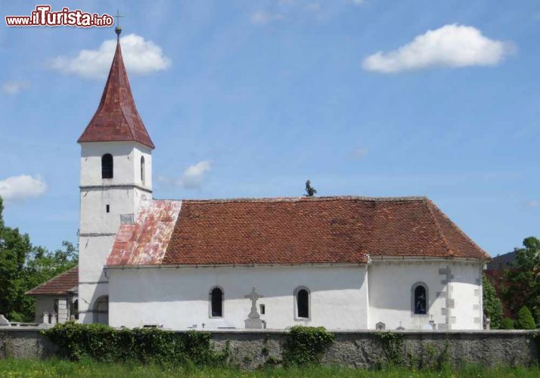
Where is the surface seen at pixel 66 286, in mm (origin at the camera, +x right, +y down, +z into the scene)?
(-11949, 5719, 58875)

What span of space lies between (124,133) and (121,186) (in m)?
2.84

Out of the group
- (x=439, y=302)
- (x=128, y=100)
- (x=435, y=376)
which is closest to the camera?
(x=435, y=376)

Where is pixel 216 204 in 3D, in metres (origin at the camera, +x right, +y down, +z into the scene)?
(-2.78, 0.81, 52.22)

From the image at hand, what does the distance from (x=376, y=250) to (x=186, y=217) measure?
1039 centimetres

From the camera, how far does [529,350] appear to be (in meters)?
35.1

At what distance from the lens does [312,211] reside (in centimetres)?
5081

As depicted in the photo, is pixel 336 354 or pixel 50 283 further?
pixel 50 283

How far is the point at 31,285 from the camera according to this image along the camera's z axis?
6988 centimetres

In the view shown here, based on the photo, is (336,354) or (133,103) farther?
(133,103)

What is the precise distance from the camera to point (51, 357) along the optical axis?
38.8 meters

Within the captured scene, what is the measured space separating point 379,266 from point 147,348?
45.9ft

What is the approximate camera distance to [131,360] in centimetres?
3766

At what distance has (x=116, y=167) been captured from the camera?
53.1m

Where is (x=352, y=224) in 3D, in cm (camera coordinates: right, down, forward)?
(405, 173, 4934)

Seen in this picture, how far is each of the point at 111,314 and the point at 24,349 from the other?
1023cm

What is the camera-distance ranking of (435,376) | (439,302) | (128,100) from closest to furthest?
1. (435,376)
2. (439,302)
3. (128,100)

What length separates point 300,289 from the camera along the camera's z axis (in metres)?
47.7

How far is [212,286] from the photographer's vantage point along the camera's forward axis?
1912 inches

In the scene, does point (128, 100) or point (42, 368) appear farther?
point (128, 100)

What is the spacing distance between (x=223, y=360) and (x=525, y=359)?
10.9 metres

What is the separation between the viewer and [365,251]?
155 ft

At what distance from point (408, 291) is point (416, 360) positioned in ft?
36.7
